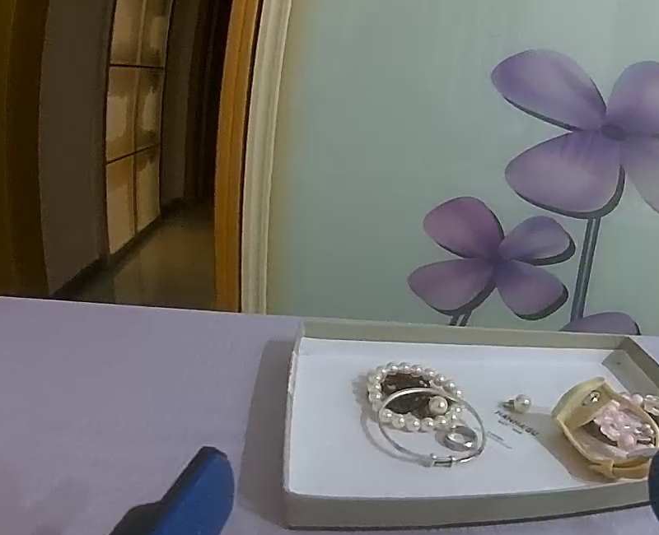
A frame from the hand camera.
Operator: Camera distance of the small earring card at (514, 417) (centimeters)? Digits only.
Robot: 32.8
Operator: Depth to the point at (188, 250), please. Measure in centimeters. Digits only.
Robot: 304.4
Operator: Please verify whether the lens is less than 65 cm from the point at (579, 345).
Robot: Yes
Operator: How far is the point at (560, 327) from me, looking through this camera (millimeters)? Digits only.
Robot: 834
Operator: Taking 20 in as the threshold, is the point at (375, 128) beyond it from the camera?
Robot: Yes
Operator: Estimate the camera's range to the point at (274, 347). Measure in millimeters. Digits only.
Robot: 412
